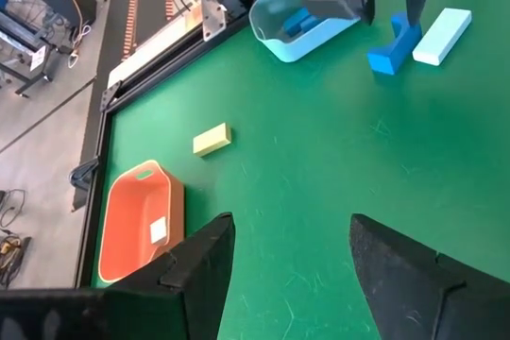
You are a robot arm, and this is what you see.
Operator: Which horizontal side of the robot's hand does the yellow block at (212, 140) occupy in the photo?
[A] left
[B] right
Robot: A
Operator: Can you tell me if the yellow block at (212, 140) is right or left of the small blue rectangular block at (293, 23) in this shot?
[A] left
[B] right
Robot: A
Operator: If you start at the small blue rectangular block at (293, 23) and move toward the yellow block at (212, 140) in the picture, do you go down or up?
[A] down
[B] up
Robot: A
